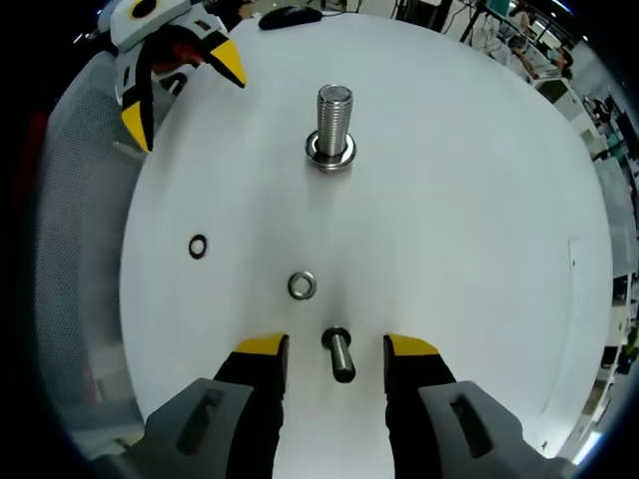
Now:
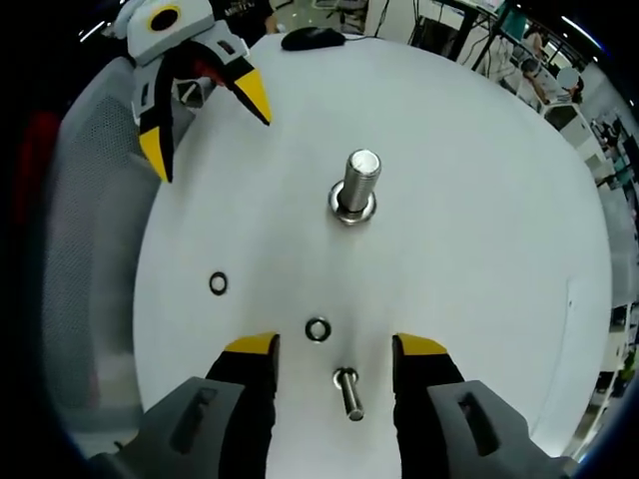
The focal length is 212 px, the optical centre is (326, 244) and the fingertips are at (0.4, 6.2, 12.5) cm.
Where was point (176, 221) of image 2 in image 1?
[158, 193]
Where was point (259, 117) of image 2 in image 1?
[234, 81]
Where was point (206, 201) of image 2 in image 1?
[186, 169]
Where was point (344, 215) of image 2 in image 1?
[323, 160]
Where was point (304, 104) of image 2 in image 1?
[281, 71]
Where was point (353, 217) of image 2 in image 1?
[333, 161]
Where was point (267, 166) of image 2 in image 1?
[245, 128]
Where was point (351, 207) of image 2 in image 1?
[329, 150]
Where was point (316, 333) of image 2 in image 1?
[299, 290]
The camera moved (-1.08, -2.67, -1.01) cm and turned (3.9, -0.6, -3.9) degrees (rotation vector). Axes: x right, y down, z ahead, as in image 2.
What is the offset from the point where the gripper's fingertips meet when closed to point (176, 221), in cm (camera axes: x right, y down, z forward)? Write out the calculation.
Match in image 1: (158, 193)
Lens distortion: too large to triangulate
Depth ≈ 16.7 cm
Right of the camera ≈ -14.5 cm
Down from the camera ≈ -2.2 cm
From the fingertips = (right, down, depth) − fingertips = (-14.5, -2.2, 16.7) − (0.4, 6.2, 12.5) = (-14.9, -8.4, 4.2) cm
Would closing now pinch that exact spot? no
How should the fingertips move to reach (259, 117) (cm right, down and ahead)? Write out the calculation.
Match in image 1: (234, 81)
Lens distortion: too large to triangulate
Depth ≈ 13.8 cm
Right of the camera ≈ -5.3 cm
Down from the camera ≈ -9.9 cm
From the fingertips = (right, down, depth) − fingertips = (-5.3, -9.9, 13.8) − (0.4, 6.2, 12.5) = (-5.7, -16.1, 1.3) cm
Would closing now pinch that exact spot? no
